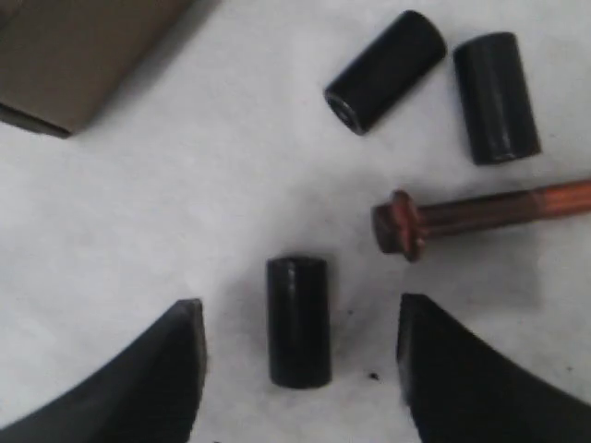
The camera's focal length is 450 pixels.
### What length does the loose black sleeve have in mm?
38 mm.

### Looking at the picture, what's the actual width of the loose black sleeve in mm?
18 mm.

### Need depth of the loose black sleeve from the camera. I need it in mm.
130 mm.

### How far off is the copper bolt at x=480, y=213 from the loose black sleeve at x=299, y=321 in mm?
64 mm.

